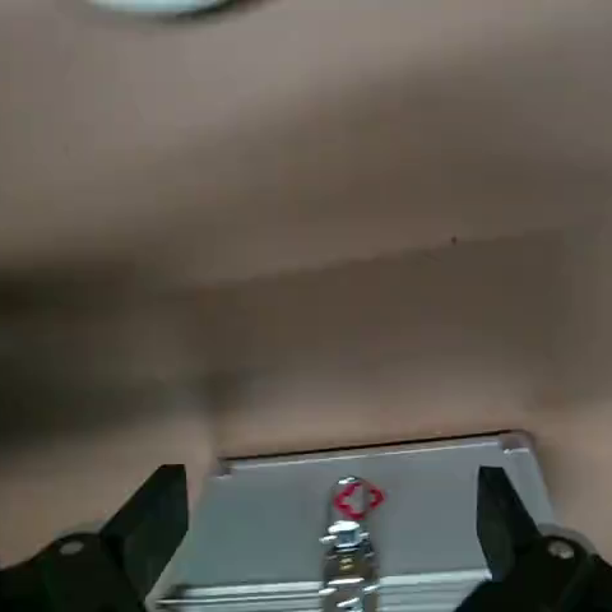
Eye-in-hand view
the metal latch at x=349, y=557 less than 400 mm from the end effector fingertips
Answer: yep
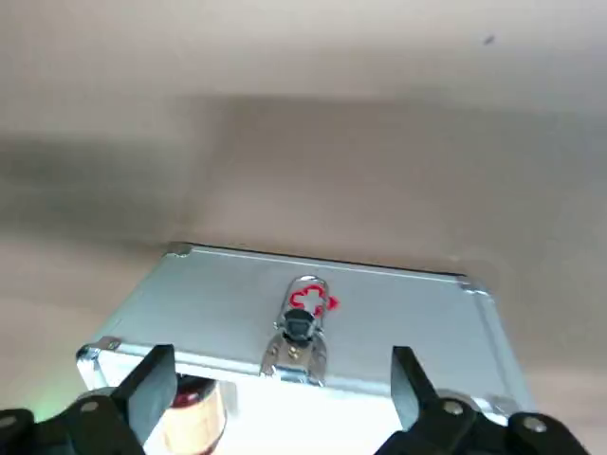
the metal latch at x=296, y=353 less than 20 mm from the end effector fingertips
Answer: nope
